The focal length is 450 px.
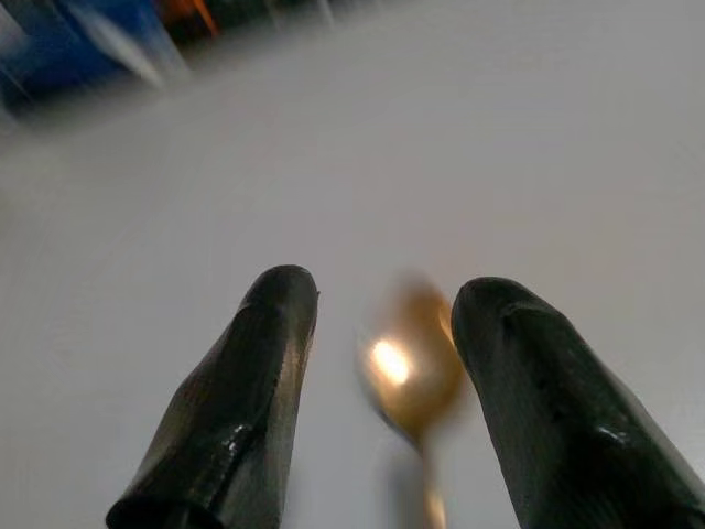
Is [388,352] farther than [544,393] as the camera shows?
Yes

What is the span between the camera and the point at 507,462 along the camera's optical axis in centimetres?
7.8

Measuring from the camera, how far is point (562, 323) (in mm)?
74

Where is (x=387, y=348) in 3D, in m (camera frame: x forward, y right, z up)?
(0.191, 0.015, -0.038)

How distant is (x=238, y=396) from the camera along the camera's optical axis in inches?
2.39

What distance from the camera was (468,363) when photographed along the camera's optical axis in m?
0.097

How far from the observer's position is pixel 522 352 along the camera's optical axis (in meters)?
0.071

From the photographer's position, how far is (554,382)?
64 millimetres

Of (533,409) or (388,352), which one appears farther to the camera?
(388,352)

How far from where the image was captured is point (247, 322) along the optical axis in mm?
73

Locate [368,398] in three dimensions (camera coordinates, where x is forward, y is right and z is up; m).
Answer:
(0.177, 0.006, -0.055)

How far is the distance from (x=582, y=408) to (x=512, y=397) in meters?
0.015

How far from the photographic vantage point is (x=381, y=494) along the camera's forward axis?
5.92 inches

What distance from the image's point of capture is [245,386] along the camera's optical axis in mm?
62

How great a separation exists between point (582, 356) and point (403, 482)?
0.105 m

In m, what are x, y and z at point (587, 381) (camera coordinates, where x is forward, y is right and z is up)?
(0.063, 0.033, -0.017)

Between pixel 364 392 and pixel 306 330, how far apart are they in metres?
0.104

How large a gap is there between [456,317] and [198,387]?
0.060 m
